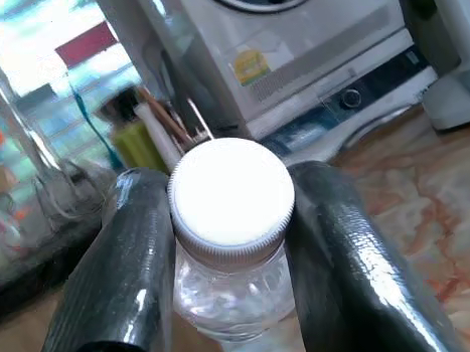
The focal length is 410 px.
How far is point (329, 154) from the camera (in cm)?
107.0
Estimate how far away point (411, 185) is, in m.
0.579
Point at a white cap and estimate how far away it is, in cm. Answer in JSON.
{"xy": [231, 196], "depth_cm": 8.7}
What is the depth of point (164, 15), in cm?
117.1
